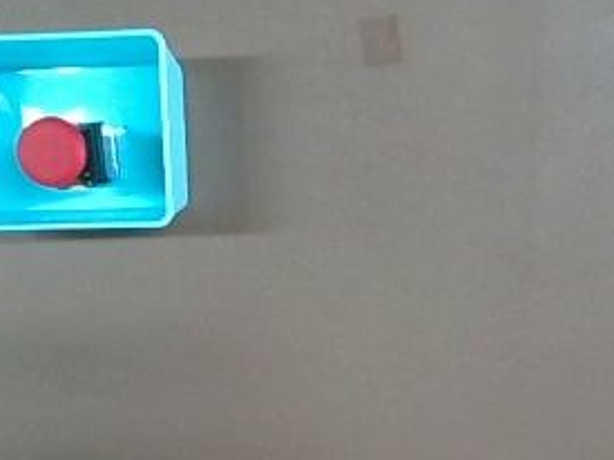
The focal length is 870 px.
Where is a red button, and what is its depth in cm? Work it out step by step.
Position in the image: (54, 144)
Edge pixels: (16, 151), (85, 151)
Span in pixels = 85 - 16 = 69 px
Actual span ~ 3.8 cm
Depth = focal length * actual span / span in pixels = 870 * 3.8 / 69 = 47.9 cm
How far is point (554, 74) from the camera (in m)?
0.538
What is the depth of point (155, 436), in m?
0.581
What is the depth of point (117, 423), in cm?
58.1
